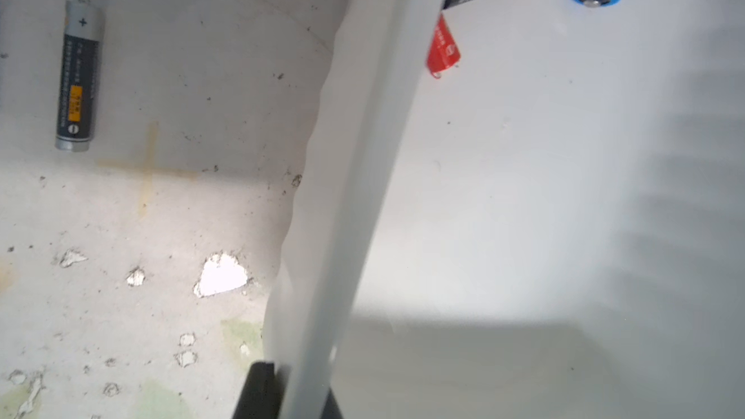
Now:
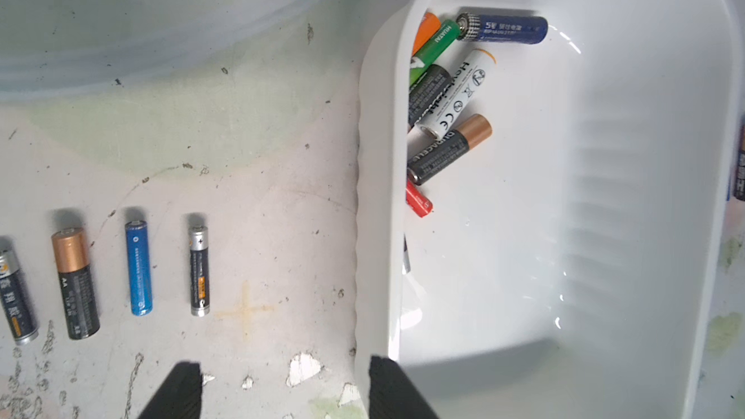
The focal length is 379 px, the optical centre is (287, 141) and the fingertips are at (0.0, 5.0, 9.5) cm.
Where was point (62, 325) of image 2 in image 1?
out of view
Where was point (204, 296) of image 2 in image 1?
[79, 122]
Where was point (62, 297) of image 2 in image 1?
out of view
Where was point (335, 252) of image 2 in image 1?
[300, 117]
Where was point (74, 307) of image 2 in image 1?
out of view
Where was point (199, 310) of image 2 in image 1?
[67, 141]
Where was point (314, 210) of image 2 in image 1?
[283, 40]
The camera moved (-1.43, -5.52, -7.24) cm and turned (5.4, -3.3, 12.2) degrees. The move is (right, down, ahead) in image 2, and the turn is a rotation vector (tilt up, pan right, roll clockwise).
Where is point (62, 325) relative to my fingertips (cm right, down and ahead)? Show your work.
Same point in image 1: out of view, so can't triangulate
Depth ≈ 19.0 cm
Right of the camera ≈ -11.2 cm
Down from the camera ≈ 8.6 cm
From the fingertips = (right, down, depth) - fingertips = (-11.2, 8.6, 19.0) - (0.0, 5.0, 9.5) = (-11.2, 3.6, 9.5) cm
Would closing now pinch that exact spot? no
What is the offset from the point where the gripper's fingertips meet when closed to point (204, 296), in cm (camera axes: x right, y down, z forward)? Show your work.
Same point in image 1: (79, 122)
Lens distortion: small, but non-square pixels can throw off triangulation
Depth ≈ 19.2 cm
Right of the camera ≈ -4.2 cm
Down from the camera ≈ 7.3 cm
From the fingertips = (right, down, depth) - fingertips = (-4.2, 7.3, 19.2) - (0.0, 5.0, 9.5) = (-4.2, 2.3, 9.7) cm
Would closing now pinch that exact spot? no
